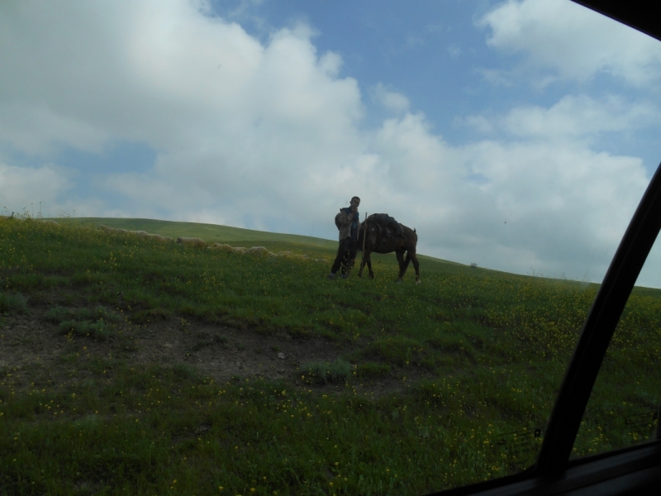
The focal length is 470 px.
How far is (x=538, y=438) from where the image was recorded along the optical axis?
3281mm

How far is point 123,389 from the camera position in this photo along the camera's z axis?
12.8ft

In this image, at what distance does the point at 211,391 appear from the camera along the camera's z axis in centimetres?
443

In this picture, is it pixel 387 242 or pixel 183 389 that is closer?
pixel 183 389

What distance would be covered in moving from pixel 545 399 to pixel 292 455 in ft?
8.76

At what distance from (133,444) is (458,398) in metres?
3.28

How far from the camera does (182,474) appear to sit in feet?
9.91

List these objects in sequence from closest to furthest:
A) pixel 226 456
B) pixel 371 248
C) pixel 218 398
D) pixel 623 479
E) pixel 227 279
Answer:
pixel 623 479 → pixel 226 456 → pixel 218 398 → pixel 227 279 → pixel 371 248

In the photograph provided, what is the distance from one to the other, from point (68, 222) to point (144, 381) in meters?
4.84

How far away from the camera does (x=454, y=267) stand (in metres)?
17.7

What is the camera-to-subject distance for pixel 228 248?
47.0 ft

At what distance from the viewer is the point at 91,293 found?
600cm

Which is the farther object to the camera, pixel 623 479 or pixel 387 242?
pixel 387 242

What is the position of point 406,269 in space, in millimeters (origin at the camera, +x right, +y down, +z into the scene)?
(2461, 713, 15156)

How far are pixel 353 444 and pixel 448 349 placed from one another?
3.29 m

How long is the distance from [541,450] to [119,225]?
914 centimetres

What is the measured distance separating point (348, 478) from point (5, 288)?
3868 mm

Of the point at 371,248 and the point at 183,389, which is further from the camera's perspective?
the point at 371,248

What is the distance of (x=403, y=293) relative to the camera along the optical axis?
10.6m

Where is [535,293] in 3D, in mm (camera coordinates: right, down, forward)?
(3464, 774, 7855)

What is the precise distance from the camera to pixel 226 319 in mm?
6809

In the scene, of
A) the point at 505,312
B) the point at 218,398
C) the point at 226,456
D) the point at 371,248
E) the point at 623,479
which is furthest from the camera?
the point at 371,248

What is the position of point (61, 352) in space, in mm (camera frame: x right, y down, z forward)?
(-2448, 951, 4238)
